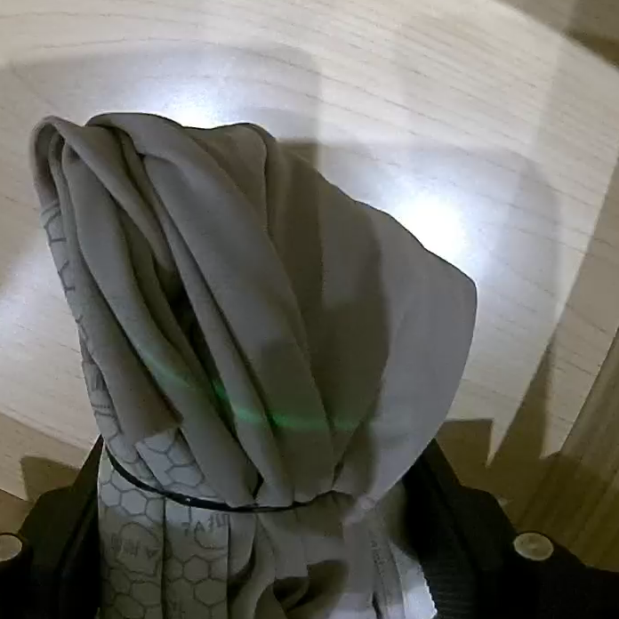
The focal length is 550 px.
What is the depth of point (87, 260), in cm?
7.7
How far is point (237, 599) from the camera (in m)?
0.081
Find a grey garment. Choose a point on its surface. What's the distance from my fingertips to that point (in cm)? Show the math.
Where the fingertips would meet: at (267, 450), depth: about 12.9 cm
Grey garment: at (274, 341), depth: about 7.8 cm
Forward = object depth - fingertip depth = 7.8 - 12.9 = -5.1 cm
Right of the fingertips: about 0.1 cm
Down from the fingertips: about -3.1 cm
Total distance = sqrt(forward^2 + right^2 + down^2) = sqrt((-5.1)^2 + 0.1^2 + (-3.1)^2) = 6.0 cm
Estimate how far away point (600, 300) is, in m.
0.115
